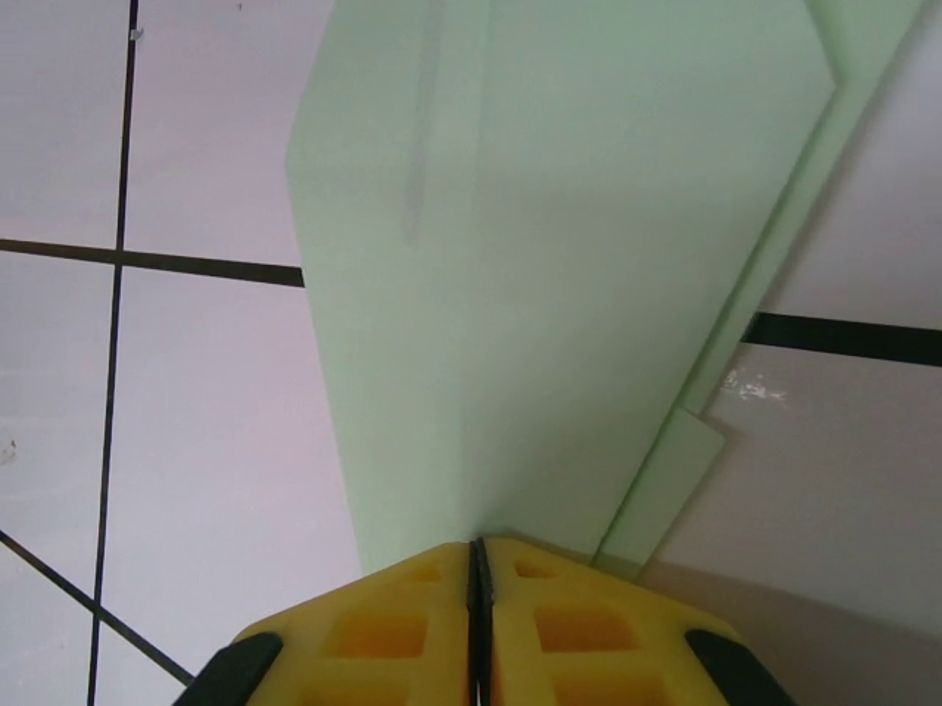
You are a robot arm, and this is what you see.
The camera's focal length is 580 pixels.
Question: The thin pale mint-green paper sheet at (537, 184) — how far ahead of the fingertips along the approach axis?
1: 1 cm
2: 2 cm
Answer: 2

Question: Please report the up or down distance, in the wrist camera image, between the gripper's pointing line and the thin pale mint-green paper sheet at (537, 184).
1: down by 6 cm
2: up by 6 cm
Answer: 2

